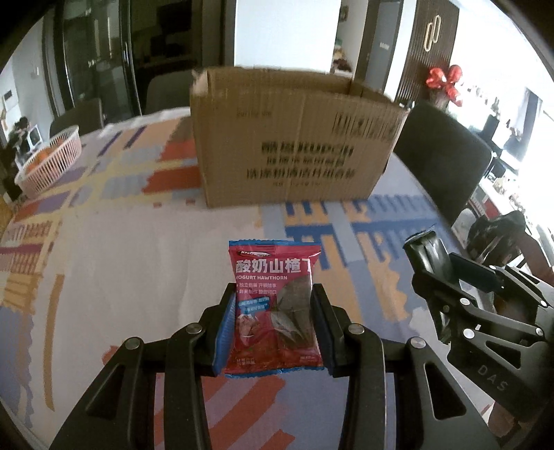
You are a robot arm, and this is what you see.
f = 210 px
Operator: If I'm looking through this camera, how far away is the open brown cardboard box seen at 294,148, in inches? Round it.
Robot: Roughly 8 in
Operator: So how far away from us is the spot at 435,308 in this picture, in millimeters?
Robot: Roughly 105 mm
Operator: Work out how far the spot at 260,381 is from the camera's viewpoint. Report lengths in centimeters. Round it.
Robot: Roughly 15 cm
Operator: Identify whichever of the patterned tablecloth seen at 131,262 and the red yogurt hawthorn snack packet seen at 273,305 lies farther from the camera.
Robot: The patterned tablecloth
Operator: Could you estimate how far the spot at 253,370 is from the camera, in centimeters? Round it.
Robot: Roughly 9 cm
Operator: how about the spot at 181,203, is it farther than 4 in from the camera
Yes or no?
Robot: Yes
